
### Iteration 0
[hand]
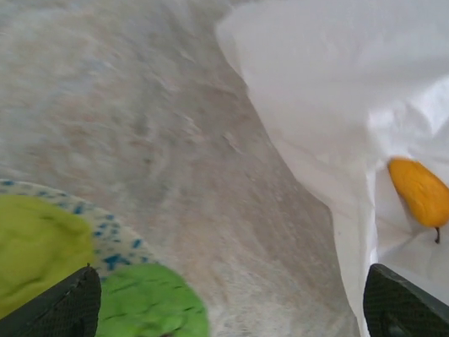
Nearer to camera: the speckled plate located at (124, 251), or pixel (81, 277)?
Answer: Looking at the speckled plate located at (124, 251) and pixel (81, 277), what sits nearer the lens is pixel (81, 277).
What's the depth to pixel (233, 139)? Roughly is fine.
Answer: The camera sees pixel (233, 139) at a depth of 299 millimeters.

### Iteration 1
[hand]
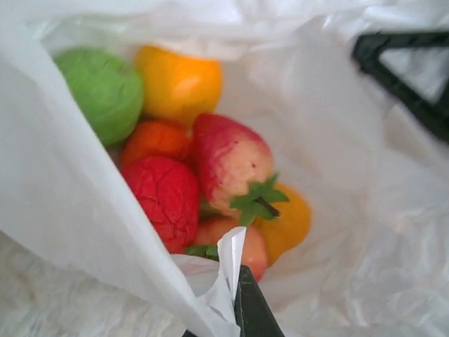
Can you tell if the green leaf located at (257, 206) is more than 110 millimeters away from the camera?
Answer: Yes.
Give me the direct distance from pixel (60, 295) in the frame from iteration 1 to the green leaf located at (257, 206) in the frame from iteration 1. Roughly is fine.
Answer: The distance from pixel (60, 295) in the frame from iteration 1 to the green leaf located at (257, 206) in the frame from iteration 1 is 140 millimeters.
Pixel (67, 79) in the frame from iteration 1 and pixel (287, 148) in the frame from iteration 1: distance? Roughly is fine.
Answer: A string stretched from pixel (67, 79) in the frame from iteration 1 to pixel (287, 148) in the frame from iteration 1 would measure 202 millimeters.
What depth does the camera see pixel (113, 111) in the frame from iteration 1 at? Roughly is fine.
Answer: The estimated depth of pixel (113, 111) in the frame from iteration 1 from the camera is 213 millimeters.
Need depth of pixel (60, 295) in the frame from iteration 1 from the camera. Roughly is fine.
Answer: The distance from the camera to pixel (60, 295) in the frame from iteration 1 is 213 millimeters.
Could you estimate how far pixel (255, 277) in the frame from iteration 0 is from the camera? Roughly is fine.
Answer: Pixel (255, 277) in the frame from iteration 0 lies at roughly 259 millimeters from the camera.
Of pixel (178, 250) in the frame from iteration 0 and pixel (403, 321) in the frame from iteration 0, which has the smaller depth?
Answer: Between pixel (178, 250) in the frame from iteration 0 and pixel (403, 321) in the frame from iteration 0, the lens is nearest to pixel (403, 321) in the frame from iteration 0.
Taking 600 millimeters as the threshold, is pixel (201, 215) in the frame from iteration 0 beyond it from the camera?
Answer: No.
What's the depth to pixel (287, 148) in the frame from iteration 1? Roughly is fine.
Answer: Pixel (287, 148) in the frame from iteration 1 sits 324 millimeters from the camera.
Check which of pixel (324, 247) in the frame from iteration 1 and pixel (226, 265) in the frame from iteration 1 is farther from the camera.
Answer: For pixel (324, 247) in the frame from iteration 1 versus pixel (226, 265) in the frame from iteration 1, the deeper object is pixel (324, 247) in the frame from iteration 1.
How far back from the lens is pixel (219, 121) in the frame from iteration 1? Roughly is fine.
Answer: Looking through the camera, pixel (219, 121) in the frame from iteration 1 is about 214 millimeters away.
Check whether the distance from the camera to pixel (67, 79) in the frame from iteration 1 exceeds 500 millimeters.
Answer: No.
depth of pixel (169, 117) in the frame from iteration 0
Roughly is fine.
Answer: The estimated depth of pixel (169, 117) in the frame from iteration 0 from the camera is 278 millimeters.
